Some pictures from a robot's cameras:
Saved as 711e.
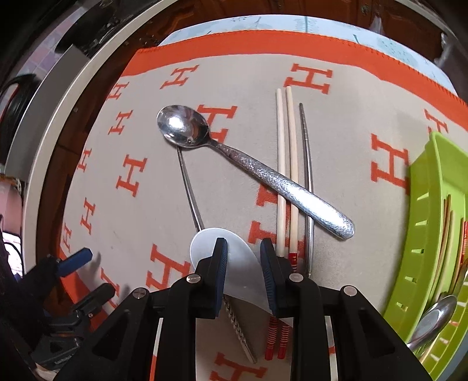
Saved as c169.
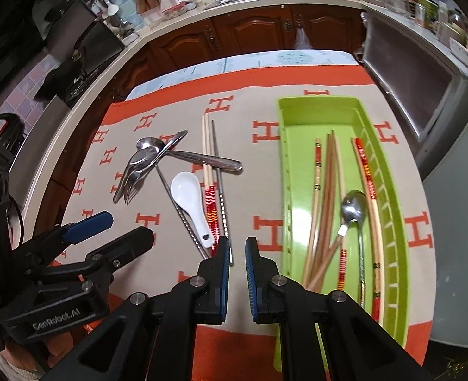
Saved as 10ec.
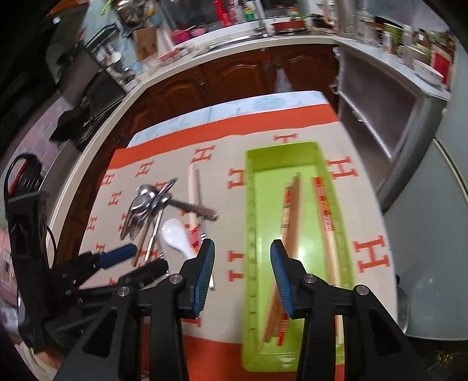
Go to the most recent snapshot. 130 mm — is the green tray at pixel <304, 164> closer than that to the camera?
Nope
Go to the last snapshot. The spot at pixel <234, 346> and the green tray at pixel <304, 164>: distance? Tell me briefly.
Roughly 296 mm.
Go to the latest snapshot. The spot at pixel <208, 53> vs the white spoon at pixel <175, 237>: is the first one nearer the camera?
Nope
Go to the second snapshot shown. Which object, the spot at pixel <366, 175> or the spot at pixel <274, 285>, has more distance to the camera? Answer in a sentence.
The spot at pixel <366, 175> is further.
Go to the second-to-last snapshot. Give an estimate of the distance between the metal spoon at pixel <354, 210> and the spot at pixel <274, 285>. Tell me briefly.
Estimated: 150 mm.
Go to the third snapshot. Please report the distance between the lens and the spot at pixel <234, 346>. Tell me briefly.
175 mm, roughly.
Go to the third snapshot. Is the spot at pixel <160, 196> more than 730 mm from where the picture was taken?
Nope
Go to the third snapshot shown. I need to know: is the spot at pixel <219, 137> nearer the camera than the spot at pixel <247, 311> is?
Nope
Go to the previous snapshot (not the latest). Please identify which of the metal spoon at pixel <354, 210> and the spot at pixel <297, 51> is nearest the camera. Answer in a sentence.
It's the metal spoon at pixel <354, 210>.
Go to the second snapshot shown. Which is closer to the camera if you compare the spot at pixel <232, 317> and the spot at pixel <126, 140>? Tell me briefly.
the spot at pixel <232, 317>
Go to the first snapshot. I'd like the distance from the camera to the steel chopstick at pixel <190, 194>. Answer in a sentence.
It's about 152 mm away.
